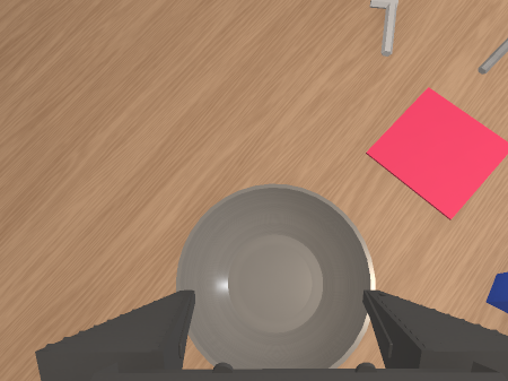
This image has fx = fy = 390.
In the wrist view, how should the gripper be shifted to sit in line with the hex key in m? The alignment correction needed for the hex key in the gripper frame is 0.117 m to the right and 0.118 m up.
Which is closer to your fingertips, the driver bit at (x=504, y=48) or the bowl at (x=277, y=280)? From the fingertips, the nearer of the driver bit at (x=504, y=48) and the bowl is the bowl.
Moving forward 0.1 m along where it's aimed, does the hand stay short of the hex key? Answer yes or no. Yes
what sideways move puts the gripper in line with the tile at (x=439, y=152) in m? The horizontal offset in the image from the tool tip to the tile at (x=439, y=152) is 0.146 m to the right.
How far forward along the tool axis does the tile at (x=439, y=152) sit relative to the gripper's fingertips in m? Projected onto the approach axis, the distance from the fingertips to the tile at (x=439, y=152) comes to 0.187 m.
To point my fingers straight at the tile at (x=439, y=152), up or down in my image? To aim directly at the tile at (x=439, y=152), the end effector must shift, in its own camera frame, up.
